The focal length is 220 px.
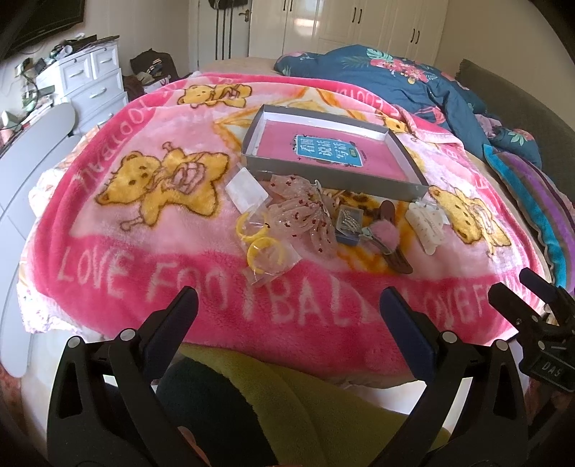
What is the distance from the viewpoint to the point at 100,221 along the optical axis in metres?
0.21

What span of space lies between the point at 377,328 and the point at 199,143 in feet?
1.30

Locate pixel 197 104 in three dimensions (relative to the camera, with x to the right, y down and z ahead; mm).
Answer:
(-223, -307, 452)

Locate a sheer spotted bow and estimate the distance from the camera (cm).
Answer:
(306,212), 20.8 cm

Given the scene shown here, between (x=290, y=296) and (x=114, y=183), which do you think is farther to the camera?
(x=114, y=183)

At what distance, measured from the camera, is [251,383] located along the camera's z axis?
5.04 inches

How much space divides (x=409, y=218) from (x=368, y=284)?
13.6cm

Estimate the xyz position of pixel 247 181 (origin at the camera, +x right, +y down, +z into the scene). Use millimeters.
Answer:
(-49, -58, 266)

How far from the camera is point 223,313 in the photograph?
180mm

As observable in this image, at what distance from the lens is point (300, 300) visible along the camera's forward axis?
198 mm

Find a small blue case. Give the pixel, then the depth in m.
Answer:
[349,225], 0.248 m

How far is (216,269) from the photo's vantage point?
0.20 m

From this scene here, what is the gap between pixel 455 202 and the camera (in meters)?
0.36

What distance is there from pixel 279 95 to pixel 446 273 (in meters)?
0.63

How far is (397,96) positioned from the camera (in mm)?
583

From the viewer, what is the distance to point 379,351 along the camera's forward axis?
17.8cm

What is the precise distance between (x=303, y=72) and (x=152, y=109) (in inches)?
24.18

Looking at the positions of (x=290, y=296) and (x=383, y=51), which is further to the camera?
(x=383, y=51)

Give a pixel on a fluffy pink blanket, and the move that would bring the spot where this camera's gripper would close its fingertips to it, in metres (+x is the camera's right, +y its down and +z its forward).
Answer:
(108,259), offset (-0.199, -0.001, 0.055)

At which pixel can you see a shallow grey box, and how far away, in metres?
(331,172), 0.301 metres
